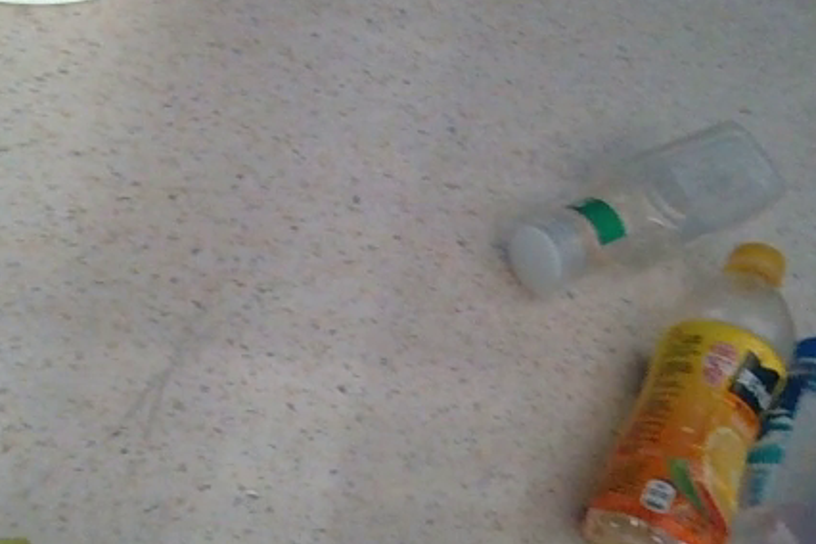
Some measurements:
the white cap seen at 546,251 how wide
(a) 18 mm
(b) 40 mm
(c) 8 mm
b
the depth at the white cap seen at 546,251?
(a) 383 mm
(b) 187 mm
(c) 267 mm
a
